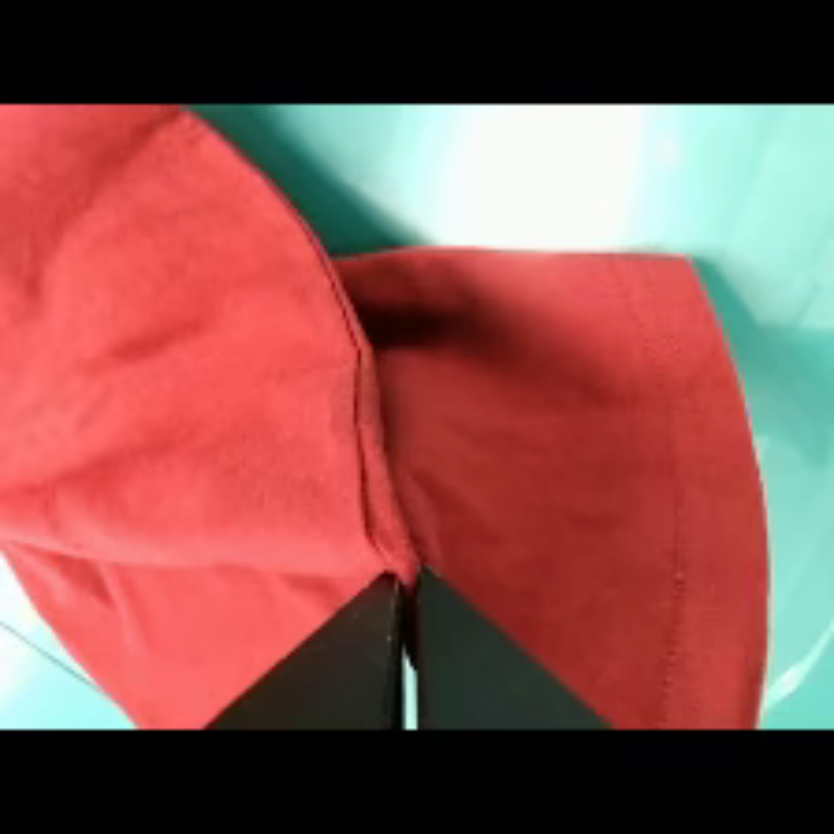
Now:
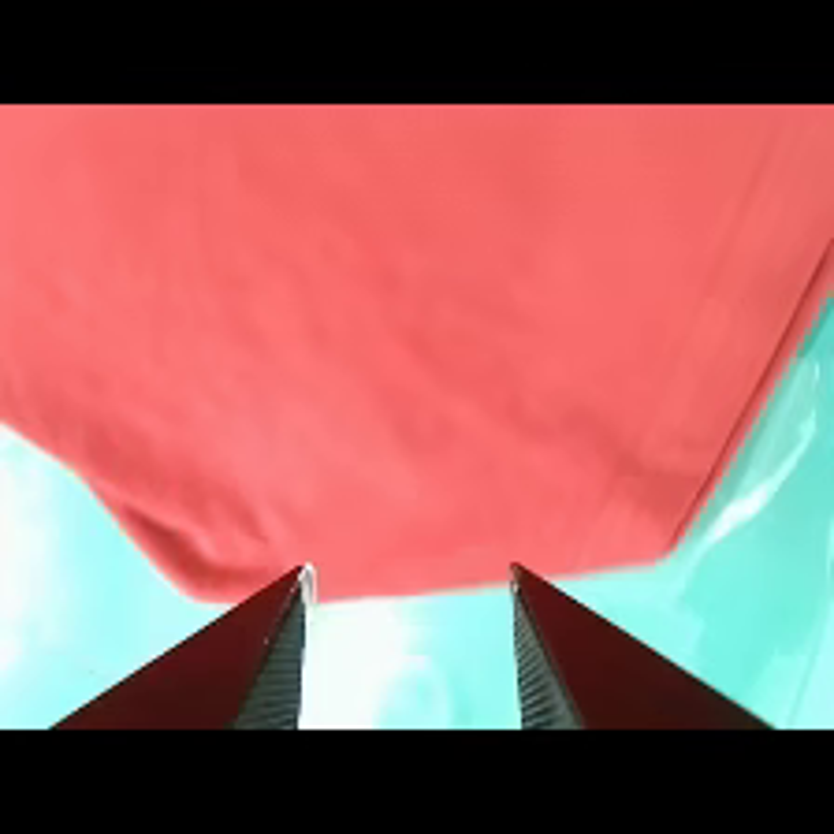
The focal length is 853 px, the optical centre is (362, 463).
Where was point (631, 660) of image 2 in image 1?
on the gripper
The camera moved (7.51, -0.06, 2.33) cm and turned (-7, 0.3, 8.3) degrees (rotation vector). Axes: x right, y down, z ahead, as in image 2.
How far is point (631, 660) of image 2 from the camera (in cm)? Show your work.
In image 1: it moves with the camera, so can't triangulate
Estimated depth ~ 12.6 cm
